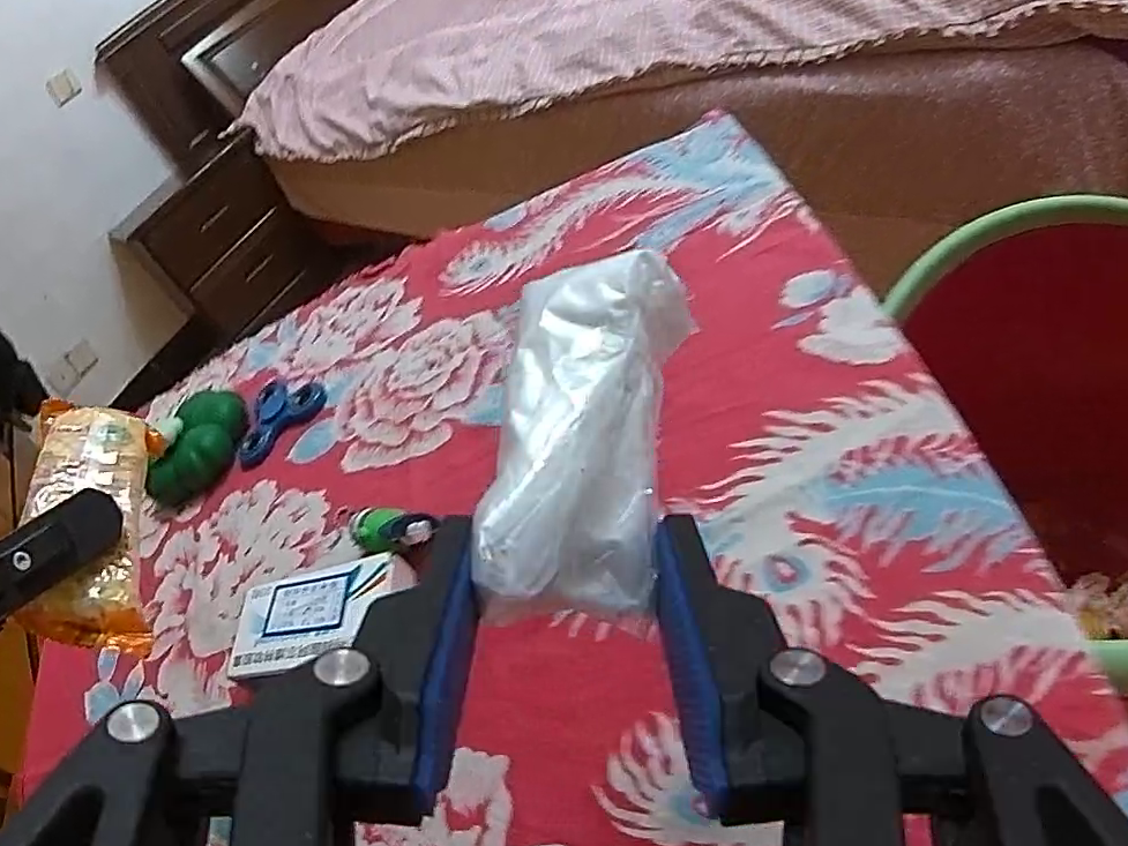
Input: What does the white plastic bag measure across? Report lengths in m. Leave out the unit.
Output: 0.027
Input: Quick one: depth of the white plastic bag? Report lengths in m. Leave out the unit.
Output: 0.110
